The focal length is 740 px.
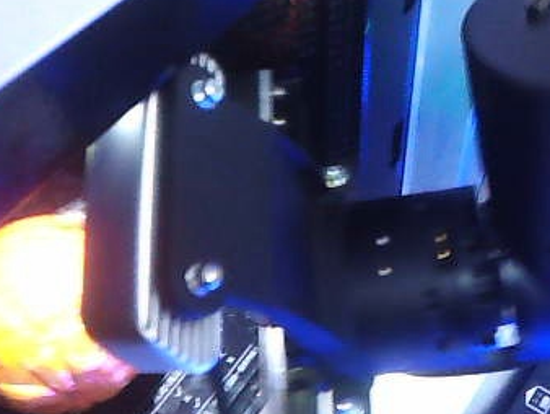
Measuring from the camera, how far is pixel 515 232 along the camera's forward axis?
7.47 inches

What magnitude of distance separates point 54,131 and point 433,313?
12.2 centimetres

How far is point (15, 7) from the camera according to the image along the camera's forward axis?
0.127 meters

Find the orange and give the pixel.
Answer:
[23,318]

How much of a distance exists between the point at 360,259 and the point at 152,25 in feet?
0.334

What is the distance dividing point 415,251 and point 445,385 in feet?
0.565

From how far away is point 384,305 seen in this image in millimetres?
208

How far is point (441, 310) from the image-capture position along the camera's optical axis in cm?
20.5

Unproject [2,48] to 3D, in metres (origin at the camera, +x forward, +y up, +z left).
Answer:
(0.120, 0.025, 0.042)

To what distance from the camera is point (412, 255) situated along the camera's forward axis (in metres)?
0.209

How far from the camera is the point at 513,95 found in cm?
15.9

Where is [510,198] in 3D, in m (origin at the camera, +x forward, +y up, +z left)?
(0.182, 0.002, -0.059)

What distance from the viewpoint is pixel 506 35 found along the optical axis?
167mm

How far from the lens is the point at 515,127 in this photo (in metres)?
0.165
